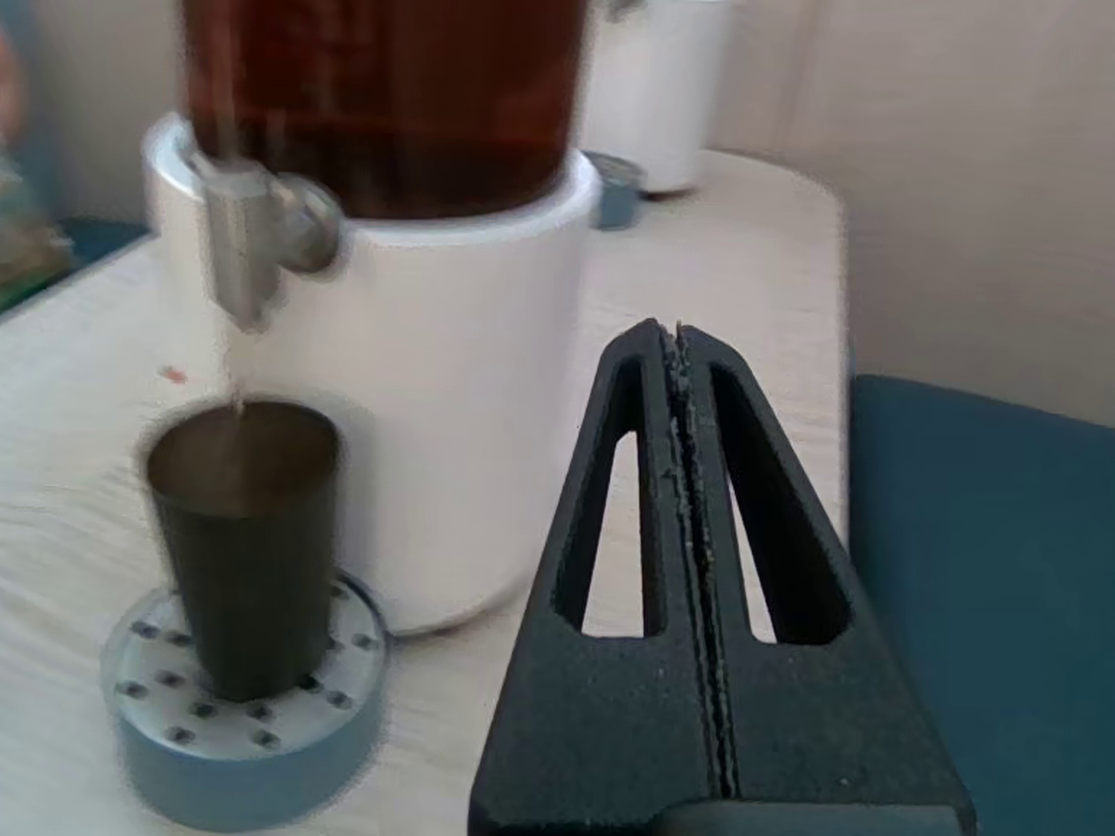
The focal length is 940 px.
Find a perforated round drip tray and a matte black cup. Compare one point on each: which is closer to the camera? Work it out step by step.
Perforated round drip tray: pixel (246, 725), depth ~ 39.3 cm
Matte black cup: pixel (242, 538), depth ~ 34.5 cm
Compare the depths: 34.5 < 39.3
Answer: matte black cup
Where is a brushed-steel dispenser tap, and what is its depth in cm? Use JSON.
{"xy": [242, 235], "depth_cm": 32.5}
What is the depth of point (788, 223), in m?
1.14
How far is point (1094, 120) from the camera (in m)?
1.23
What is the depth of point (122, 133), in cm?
160.5
